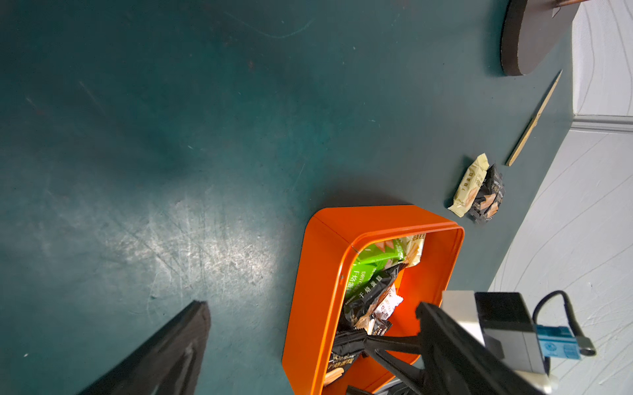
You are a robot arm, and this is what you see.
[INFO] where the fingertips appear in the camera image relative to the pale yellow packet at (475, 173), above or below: below
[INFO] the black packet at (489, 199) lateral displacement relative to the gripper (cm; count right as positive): 28.4
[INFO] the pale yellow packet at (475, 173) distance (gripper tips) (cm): 33.6
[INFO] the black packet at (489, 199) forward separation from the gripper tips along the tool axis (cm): 25.2
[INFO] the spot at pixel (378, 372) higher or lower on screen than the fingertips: lower
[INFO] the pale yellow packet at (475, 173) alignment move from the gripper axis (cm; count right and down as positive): [23.6, 3.5]
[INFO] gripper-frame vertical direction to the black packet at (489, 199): down
